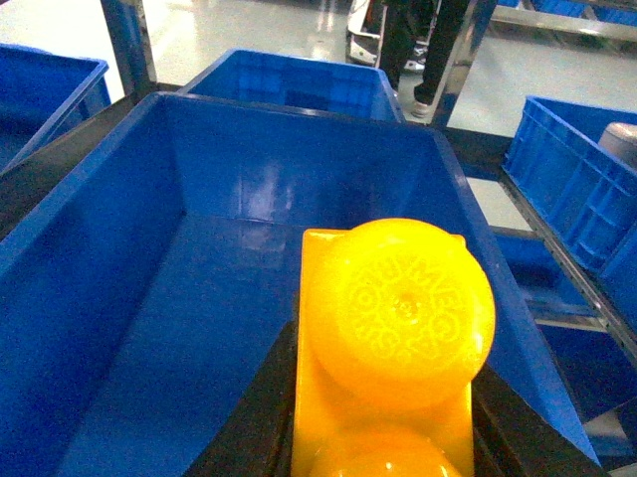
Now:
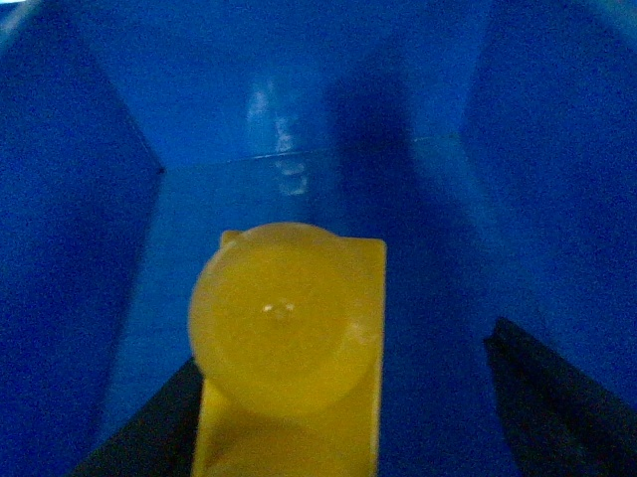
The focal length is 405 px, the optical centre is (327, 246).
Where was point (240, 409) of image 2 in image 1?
moved
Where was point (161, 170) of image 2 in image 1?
[184, 213]
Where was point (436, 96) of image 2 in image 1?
[382, 210]
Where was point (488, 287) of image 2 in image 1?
hidden
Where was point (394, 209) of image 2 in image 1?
hidden
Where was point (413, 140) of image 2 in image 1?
hidden
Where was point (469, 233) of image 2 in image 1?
hidden
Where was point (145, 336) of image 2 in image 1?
[152, 319]
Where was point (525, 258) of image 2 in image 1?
hidden
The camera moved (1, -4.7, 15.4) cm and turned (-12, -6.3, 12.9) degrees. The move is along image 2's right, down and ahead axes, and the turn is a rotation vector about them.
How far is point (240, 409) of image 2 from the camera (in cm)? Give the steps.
Same point in image 1: it moved, so can't triangulate
Depth ≈ 7.2 cm
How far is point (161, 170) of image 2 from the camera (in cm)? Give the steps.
Same point in image 1: (184, 213)
Lens distortion: small
With the camera's turn undone = (184, 213) rotated by (12, 6.3, -12.9) degrees = (215, 157)
Shift in x = 215 - 161 = 54 px
Pixels from centre = 215 - 327 = -112 px
Depth = (focal length × move right - pixels from centre × move ahead) / shift = (405 × 1 - (-112) × 15.4) / 54 = (405 - (-1724.8)) / 54 = 2129.8 / 54 = 39.4 cm
